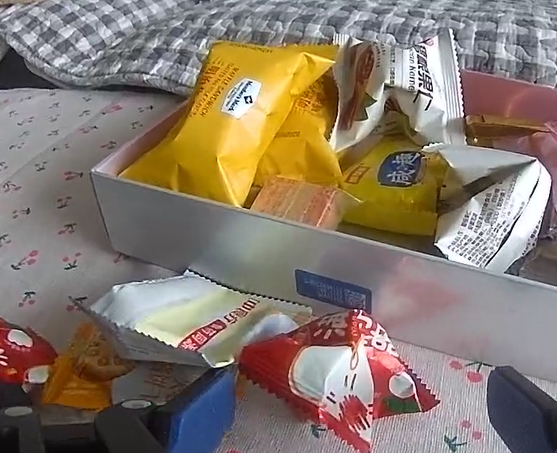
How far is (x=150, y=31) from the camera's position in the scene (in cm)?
49.4

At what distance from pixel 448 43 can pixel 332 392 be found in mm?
213

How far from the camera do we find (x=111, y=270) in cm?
26.7

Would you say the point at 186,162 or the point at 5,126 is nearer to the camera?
the point at 186,162

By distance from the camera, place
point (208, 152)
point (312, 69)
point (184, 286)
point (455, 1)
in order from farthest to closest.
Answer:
point (455, 1) > point (312, 69) > point (208, 152) > point (184, 286)

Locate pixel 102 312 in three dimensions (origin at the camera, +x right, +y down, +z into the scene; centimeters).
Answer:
(-5.9, 2.7, 17.1)

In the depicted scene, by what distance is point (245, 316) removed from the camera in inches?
7.70

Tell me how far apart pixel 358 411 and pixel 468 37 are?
318 millimetres

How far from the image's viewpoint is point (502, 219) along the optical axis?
0.203 meters

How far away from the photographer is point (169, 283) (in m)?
0.200

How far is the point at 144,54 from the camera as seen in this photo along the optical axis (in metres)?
0.458

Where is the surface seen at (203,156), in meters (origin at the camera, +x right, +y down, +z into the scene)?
(-0.033, -0.030, 0.232)

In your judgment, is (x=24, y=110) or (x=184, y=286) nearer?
(x=184, y=286)

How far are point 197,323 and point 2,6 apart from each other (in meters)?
0.695

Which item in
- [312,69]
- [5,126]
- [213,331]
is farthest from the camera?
[5,126]

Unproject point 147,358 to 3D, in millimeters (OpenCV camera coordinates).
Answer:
(-44, 42, 170)

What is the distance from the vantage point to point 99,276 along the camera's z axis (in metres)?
0.262

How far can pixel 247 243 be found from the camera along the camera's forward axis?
217mm

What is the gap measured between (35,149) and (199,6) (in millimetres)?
237

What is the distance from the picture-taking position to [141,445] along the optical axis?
3.12 inches

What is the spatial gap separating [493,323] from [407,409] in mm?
44

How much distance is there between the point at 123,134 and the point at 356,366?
0.309 metres

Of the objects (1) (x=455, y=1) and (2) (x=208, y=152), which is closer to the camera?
(2) (x=208, y=152)
